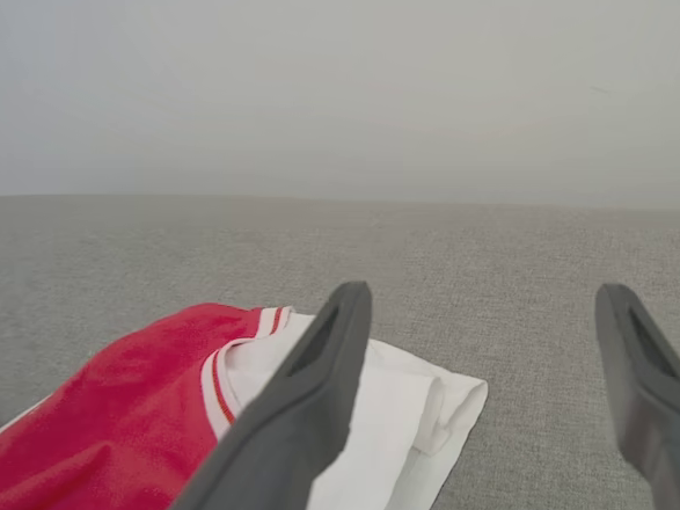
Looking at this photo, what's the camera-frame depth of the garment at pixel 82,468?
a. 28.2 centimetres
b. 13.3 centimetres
a.
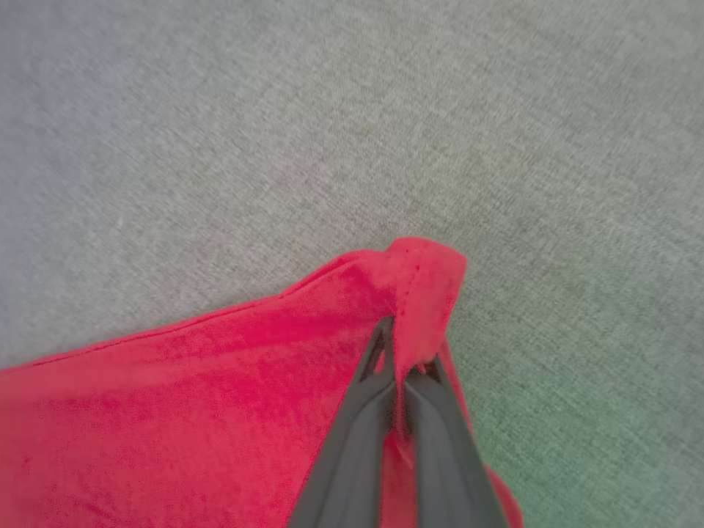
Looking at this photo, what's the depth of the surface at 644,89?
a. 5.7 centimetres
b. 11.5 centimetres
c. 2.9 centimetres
b.
